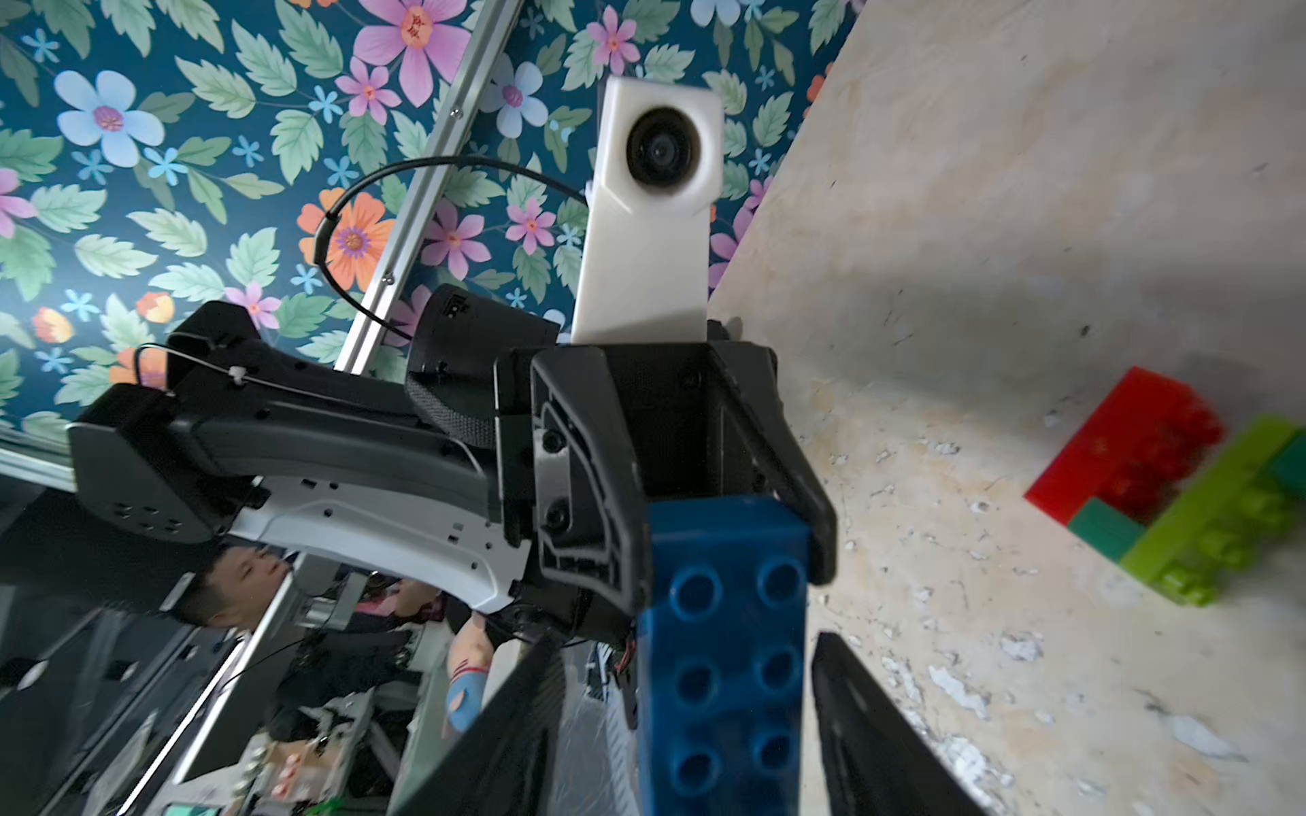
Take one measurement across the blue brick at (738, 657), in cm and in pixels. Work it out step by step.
True size ≈ 3.2 cm
Endpoints: (638, 653), (803, 660)
Size in the image = √((803 - 638)² + (660 - 653)²) = 165 px
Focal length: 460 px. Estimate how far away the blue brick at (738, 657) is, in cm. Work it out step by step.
Depth = focal length × true size / size in the image = 460 × 3.2 / 165 = 8.9 cm
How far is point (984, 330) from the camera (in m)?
0.274
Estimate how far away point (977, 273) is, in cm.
29.3
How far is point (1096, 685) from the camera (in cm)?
17.7
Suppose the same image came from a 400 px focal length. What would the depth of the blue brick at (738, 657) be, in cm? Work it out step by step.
Depth = focal length × true size / size in the image = 400 × 3.2 / 165 = 7.8 cm
